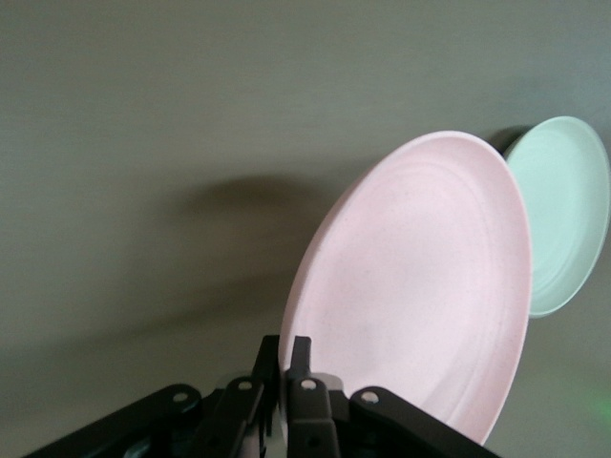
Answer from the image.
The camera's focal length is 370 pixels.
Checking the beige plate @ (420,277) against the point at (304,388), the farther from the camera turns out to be the beige plate @ (420,277).
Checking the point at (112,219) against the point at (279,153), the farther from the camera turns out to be the point at (279,153).
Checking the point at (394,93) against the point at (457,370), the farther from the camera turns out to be the point at (394,93).
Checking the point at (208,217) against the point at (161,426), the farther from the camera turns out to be the point at (208,217).
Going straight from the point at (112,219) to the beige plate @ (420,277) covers 0.178 m.
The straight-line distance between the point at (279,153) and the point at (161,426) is 0.191 m.
